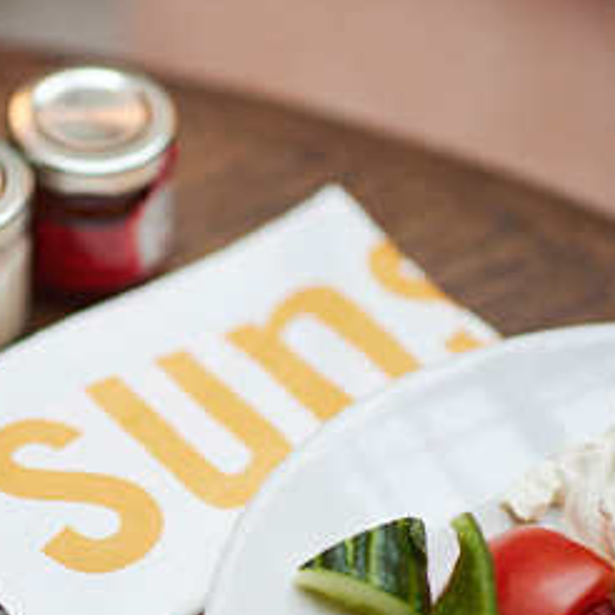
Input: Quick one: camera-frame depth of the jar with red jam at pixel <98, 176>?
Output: 58.1 cm
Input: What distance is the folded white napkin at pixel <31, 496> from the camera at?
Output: 53.7 cm
